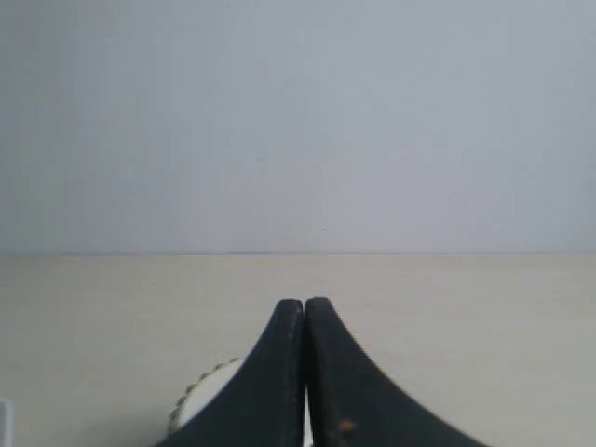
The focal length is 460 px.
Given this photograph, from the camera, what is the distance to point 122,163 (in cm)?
71.8

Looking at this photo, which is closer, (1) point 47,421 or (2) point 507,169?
(1) point 47,421

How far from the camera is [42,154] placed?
2.411 ft

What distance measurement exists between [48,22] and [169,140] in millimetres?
219

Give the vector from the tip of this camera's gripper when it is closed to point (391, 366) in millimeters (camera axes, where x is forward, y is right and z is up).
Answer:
(378, 101, -140)

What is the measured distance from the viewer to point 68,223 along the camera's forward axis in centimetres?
79.3

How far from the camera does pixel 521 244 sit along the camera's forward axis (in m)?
0.669

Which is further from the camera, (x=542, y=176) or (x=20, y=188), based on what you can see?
(x=20, y=188)

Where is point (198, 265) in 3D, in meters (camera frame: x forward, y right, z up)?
(0.748, -0.160, -0.098)

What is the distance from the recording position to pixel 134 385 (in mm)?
515

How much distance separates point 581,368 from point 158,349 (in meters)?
0.469

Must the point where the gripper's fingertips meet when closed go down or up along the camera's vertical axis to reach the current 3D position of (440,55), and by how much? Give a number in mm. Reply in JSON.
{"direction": "up", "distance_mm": 216}

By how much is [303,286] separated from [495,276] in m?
0.266

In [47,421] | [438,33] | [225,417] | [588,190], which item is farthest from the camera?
[588,190]

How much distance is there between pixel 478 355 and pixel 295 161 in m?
0.342

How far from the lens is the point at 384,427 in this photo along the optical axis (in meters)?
0.064

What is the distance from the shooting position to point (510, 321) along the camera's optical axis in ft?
1.793

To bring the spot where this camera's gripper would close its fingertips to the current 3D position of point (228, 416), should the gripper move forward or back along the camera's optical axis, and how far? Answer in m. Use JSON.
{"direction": "back", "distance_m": 0.052}

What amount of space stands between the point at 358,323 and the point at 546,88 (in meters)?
0.364

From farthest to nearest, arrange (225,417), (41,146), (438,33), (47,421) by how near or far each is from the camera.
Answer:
(41,146) → (438,33) → (47,421) → (225,417)

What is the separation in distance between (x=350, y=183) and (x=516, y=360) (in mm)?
306

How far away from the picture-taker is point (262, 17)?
574mm

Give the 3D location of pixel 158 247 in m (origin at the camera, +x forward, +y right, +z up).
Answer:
(0.788, -0.236, -0.071)

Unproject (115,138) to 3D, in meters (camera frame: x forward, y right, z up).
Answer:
(0.699, -0.275, 0.102)

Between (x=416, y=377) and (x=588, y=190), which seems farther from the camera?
(x=588, y=190)

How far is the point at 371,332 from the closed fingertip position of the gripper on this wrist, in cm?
45.7

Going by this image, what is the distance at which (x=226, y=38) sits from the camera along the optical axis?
0.596 meters
